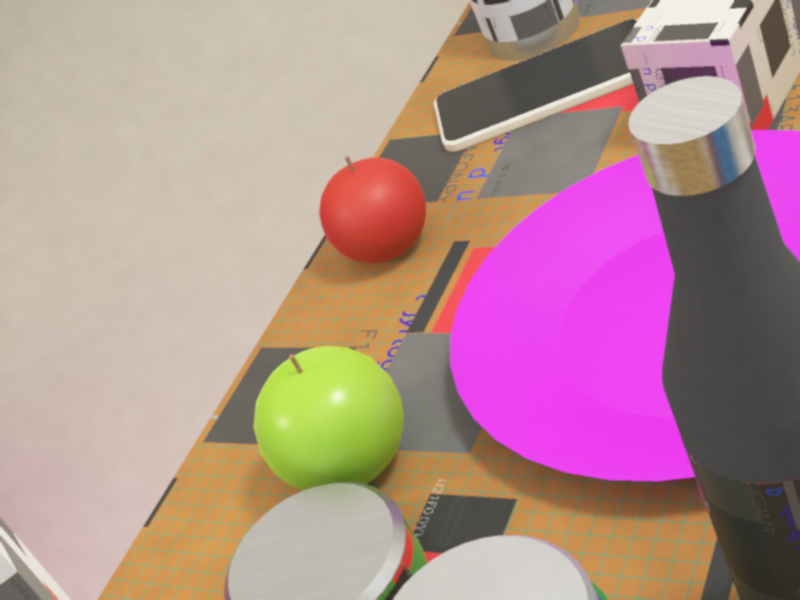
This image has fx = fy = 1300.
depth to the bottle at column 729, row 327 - 0.366m
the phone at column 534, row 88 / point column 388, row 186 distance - 0.157m
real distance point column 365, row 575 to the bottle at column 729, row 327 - 0.225m
